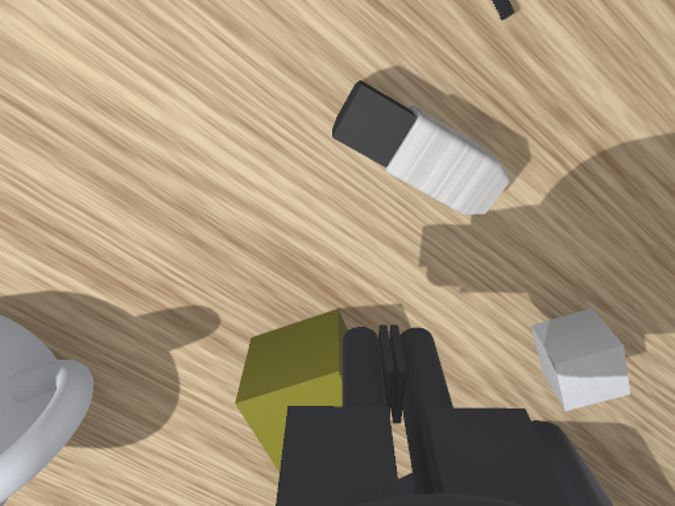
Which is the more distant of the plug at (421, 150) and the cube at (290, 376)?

The farther one is the cube.

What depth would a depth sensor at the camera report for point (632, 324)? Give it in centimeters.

It's about 18.0cm away.

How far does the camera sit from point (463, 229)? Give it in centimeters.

Around 16.3cm.

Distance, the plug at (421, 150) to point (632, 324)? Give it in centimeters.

The distance is about 11.1cm.

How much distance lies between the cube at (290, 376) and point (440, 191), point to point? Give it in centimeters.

7.1cm or so.

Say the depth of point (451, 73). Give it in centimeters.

Close to 14.1cm.

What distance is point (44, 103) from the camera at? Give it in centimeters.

It's 14.4cm away.

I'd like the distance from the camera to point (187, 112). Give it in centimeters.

14.5cm from the camera.

